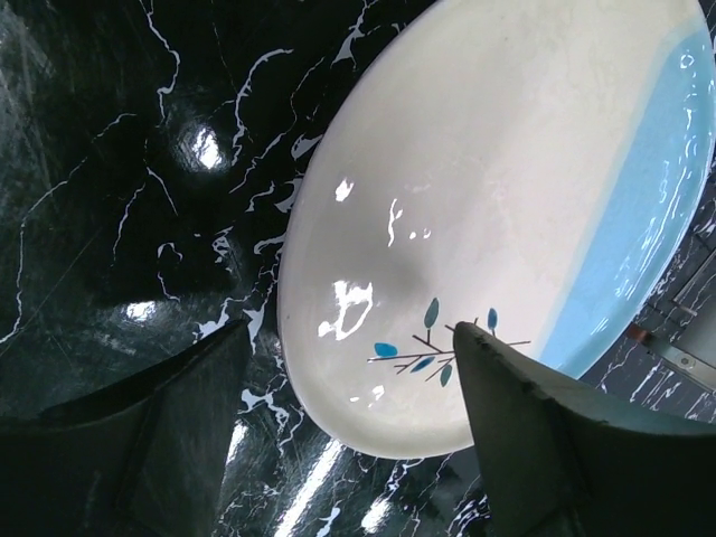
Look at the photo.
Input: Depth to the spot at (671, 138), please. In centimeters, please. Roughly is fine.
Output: ~19 cm.
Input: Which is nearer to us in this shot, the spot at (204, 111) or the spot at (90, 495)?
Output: The spot at (90, 495).
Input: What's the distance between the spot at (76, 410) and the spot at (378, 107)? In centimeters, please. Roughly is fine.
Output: ~10 cm.
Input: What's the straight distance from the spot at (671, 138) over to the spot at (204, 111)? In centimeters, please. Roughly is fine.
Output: ~19 cm.
